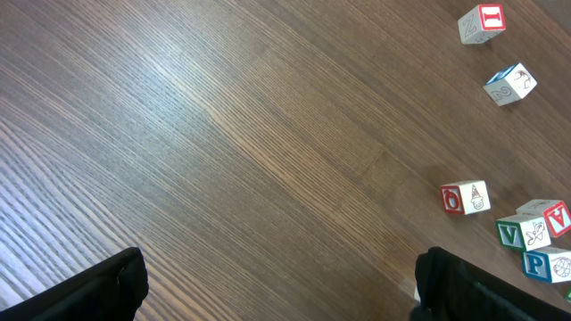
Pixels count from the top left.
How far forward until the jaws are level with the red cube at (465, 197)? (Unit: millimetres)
170
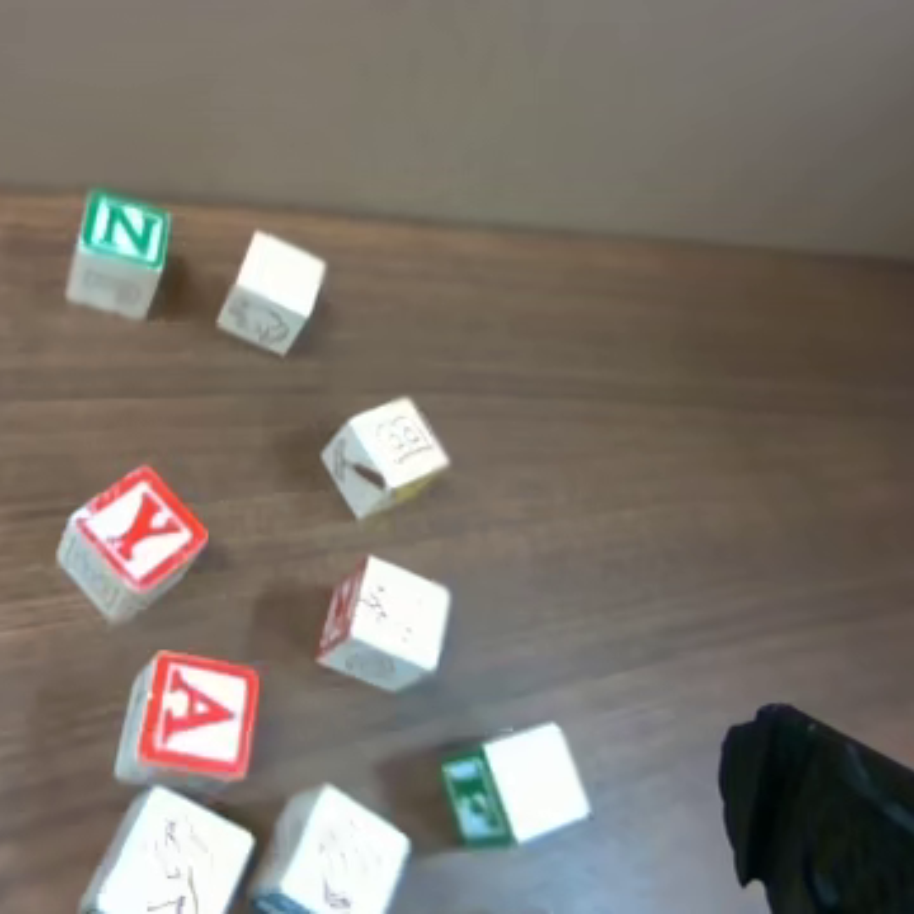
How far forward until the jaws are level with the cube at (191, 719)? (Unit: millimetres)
96
